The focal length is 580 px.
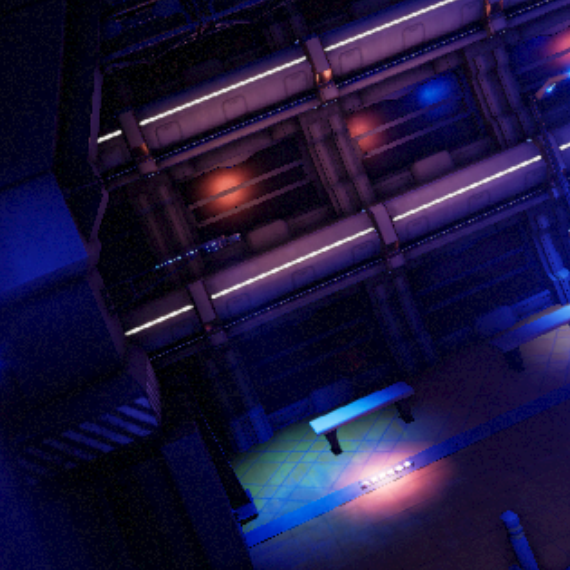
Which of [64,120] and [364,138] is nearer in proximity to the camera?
[64,120]

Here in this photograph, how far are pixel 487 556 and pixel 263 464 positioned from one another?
6200mm

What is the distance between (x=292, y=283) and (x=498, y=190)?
599 cm

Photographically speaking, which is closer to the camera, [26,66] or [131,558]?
[26,66]

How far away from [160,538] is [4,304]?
5.23 metres

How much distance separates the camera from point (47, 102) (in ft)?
32.7

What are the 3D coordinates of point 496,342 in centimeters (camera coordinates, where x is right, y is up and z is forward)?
(493, -124, 1511)

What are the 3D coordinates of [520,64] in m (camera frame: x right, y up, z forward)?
(6.61, 6.44, 17.04)

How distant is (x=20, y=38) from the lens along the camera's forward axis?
9.68 metres

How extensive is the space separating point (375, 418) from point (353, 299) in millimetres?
3286

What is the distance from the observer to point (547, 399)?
44.4ft

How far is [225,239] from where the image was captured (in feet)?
41.0

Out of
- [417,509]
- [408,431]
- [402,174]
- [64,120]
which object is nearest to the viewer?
[64,120]

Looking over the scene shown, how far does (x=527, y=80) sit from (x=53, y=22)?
1340 cm

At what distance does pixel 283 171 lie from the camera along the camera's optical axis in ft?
51.9

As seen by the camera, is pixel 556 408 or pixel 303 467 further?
pixel 303 467

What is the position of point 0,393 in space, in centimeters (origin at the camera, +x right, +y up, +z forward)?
(-638, -238, 1254)

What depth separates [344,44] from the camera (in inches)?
572

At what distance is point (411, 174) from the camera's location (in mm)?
16480

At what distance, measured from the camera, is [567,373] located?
14243 mm

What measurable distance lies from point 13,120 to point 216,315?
22.6 ft

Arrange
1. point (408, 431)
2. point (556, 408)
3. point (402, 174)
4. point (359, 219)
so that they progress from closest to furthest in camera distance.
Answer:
1. point (556, 408)
2. point (408, 431)
3. point (359, 219)
4. point (402, 174)

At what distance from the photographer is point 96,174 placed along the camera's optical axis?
452 inches
